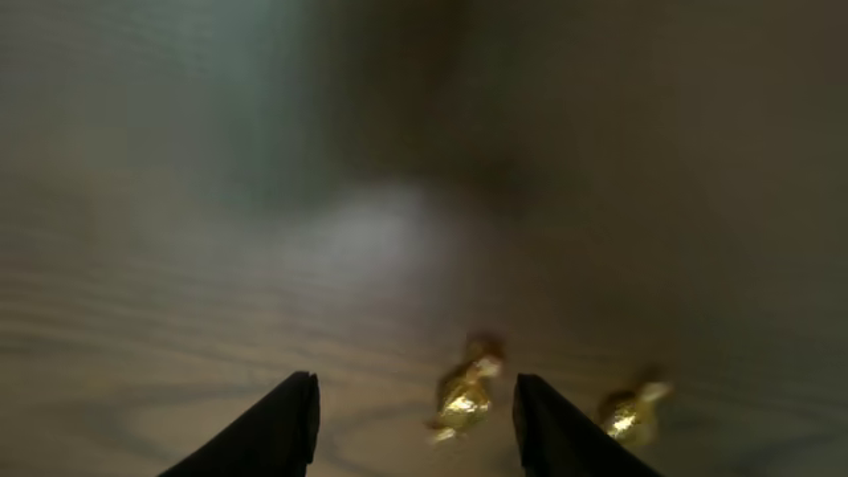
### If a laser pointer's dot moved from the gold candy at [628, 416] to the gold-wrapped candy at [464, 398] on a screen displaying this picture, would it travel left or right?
Left.

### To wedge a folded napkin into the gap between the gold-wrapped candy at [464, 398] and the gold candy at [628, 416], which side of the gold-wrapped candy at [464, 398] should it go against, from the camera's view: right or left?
Right.

